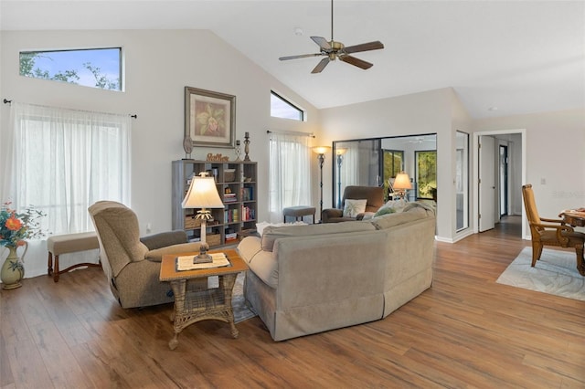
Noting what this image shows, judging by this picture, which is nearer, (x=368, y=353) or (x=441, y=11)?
(x=368, y=353)

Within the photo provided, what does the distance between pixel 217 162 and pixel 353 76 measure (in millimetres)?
2999

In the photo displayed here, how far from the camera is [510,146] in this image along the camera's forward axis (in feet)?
31.5

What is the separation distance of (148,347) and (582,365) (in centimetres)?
310

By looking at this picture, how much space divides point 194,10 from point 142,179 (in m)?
2.62

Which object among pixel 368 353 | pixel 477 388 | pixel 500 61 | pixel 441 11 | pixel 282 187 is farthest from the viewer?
pixel 282 187

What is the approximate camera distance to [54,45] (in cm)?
440

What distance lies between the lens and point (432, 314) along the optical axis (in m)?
3.15

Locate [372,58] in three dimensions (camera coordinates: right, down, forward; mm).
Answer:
(1327, -2252, 5613)

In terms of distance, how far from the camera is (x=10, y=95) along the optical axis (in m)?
4.09

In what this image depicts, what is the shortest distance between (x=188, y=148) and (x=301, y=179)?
9.67ft

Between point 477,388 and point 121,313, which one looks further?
point 121,313

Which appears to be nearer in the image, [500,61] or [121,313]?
[121,313]

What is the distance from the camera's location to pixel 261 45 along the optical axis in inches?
237

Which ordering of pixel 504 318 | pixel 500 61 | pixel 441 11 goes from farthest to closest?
pixel 500 61
pixel 441 11
pixel 504 318

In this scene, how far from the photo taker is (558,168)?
20.7 feet

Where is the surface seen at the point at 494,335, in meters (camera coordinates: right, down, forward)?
(1.64, 1.15, 2.75)

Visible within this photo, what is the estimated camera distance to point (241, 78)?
6.53 m

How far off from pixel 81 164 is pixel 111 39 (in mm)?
1865

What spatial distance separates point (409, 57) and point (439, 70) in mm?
620

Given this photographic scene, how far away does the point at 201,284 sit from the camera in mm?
3475

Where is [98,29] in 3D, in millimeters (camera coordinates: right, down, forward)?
(-2721, -2311, 4738)

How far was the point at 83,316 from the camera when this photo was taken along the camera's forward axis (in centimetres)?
312
